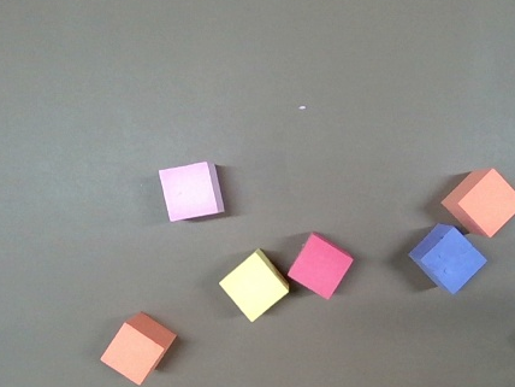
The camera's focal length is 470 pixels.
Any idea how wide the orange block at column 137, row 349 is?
approximately 63 mm
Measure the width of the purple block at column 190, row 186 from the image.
approximately 68 mm
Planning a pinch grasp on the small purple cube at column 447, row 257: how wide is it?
approximately 75 mm
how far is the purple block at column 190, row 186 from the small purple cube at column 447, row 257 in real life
approximately 324 mm
